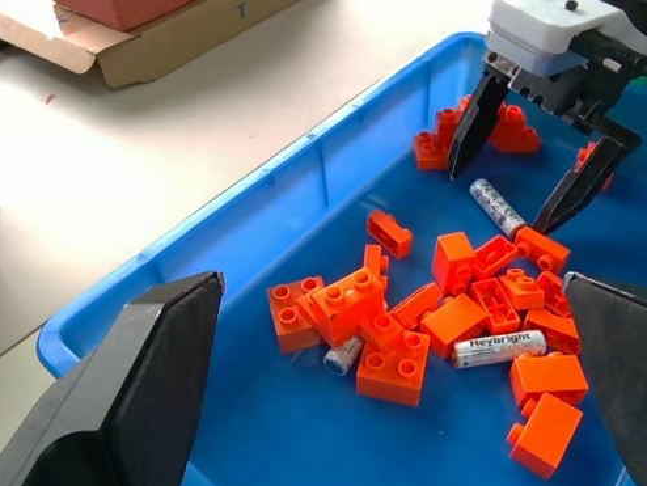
Find the real distance, not the image one, between pixel (x=329, y=163) and pixel (x=236, y=295). Use mm. Leave out the unit.
Answer: 91
Find the real distance, not the image one, between pixel (x=529, y=304) and pixel (x=338, y=89). Use mm. Leave out the unit.
Answer: 256
Find the real distance, not the image one, between pixel (x=461, y=356) and pixel (x=299, y=396). Use mm. Leave out the unit.
Answer: 77
Depth to pixel (x=236, y=295), please. Use mm. Leave out the unit.
Answer: 278
Would you say pixel (x=9, y=294) sits under 200 mm away from the camera? Yes or no?
Answer: no
How far is pixel (x=329, y=163) from where the picture was taken (mm)? Leave out the unit.
Answer: 297
In this picture, how far from the camera is pixel (x=338, y=89) (mm)? Leave out the unit.
Answer: 428
